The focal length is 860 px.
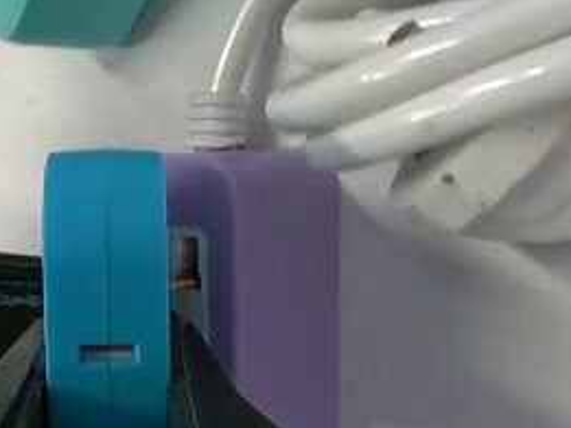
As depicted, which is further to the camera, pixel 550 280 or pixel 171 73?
pixel 171 73

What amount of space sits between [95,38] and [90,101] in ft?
0.079

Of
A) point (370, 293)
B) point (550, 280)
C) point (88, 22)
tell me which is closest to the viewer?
point (550, 280)

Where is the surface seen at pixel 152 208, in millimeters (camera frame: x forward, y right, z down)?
(108, -17, -1)

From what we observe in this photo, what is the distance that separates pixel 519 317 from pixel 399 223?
2.7cm

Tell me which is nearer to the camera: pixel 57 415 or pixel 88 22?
pixel 57 415

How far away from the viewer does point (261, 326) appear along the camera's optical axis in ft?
0.491

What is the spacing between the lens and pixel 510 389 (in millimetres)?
151

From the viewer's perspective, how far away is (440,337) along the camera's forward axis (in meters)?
0.158

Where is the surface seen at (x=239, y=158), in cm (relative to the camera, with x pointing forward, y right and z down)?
(15.0, -0.8, -1.0)

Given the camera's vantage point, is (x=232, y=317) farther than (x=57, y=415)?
Yes

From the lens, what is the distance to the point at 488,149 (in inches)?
4.52

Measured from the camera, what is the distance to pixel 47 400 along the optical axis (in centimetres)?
11.2

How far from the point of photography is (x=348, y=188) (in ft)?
0.527

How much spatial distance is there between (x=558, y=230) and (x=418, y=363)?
40 mm

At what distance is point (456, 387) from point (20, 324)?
0.080m

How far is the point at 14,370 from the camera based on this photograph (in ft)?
0.372

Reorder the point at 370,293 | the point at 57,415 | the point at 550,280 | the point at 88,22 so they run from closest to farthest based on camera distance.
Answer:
the point at 57,415 → the point at 550,280 → the point at 370,293 → the point at 88,22

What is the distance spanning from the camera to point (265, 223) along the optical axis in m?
0.150

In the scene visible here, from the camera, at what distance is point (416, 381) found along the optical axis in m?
0.162

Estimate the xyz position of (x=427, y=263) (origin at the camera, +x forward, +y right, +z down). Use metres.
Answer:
(0.158, 0.025, 0.009)

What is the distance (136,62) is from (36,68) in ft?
0.135
